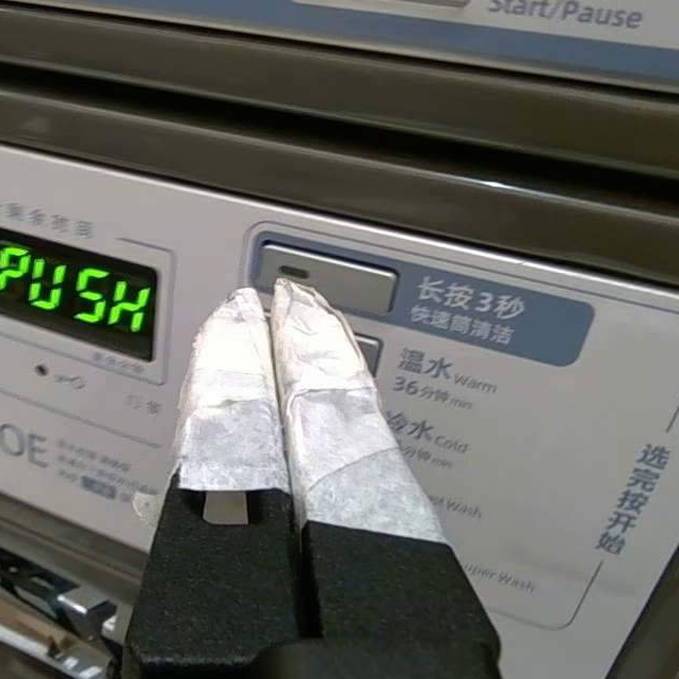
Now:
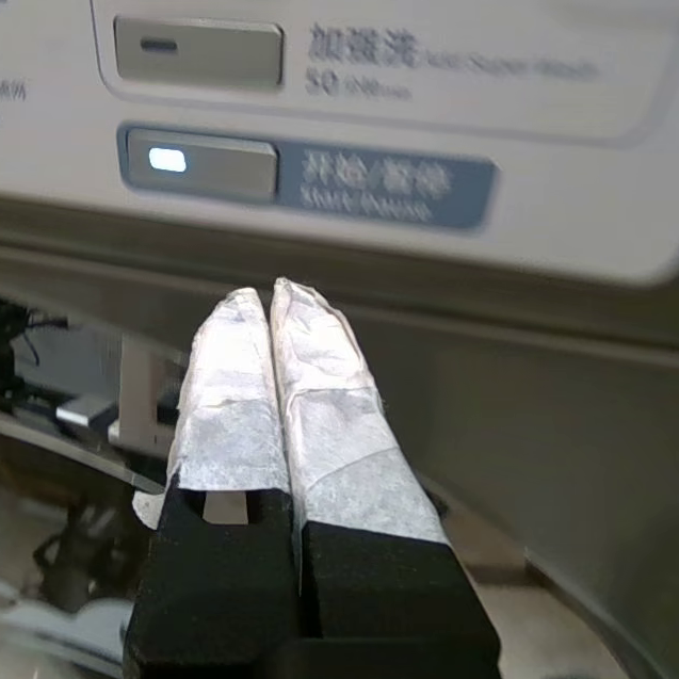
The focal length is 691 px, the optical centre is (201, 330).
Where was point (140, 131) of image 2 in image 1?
hidden
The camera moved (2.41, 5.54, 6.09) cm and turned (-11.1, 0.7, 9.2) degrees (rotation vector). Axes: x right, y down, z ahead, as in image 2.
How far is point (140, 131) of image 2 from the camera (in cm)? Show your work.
In image 1: hidden, so can't triangulate
Estimated depth ~ 13.1 cm
